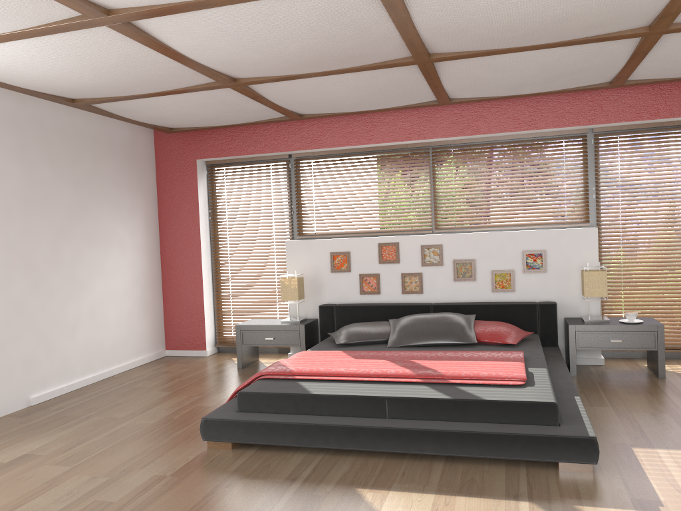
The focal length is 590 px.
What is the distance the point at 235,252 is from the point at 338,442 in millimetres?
3496

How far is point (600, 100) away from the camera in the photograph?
5152mm

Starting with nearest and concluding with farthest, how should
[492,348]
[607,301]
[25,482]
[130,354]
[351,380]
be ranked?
[25,482] → [351,380] → [492,348] → [607,301] → [130,354]

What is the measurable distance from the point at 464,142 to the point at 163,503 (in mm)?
4157

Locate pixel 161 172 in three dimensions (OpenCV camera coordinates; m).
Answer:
(-1.94, -0.90, 6.38)

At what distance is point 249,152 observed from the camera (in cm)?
609

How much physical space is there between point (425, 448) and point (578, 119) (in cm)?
347

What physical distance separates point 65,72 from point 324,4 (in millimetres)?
1827

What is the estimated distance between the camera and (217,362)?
5.99m

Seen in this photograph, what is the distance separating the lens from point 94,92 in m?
4.26

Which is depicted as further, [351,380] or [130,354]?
[130,354]

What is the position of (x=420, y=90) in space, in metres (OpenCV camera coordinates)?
(0.64, -1.32, 4.70)

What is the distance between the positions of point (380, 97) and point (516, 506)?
3.24 meters

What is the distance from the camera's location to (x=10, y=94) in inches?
179

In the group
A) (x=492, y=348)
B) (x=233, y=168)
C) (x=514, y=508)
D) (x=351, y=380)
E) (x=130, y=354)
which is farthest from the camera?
(x=233, y=168)

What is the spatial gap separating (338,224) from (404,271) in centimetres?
91

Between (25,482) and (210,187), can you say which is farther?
(210,187)

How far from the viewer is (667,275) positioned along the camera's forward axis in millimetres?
5242

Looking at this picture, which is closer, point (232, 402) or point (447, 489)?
point (447, 489)

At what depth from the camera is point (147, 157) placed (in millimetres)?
6269

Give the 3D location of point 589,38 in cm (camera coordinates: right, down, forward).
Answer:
(152, -132, 360)

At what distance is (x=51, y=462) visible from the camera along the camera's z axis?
3.40 metres

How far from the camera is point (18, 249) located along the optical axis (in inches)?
180
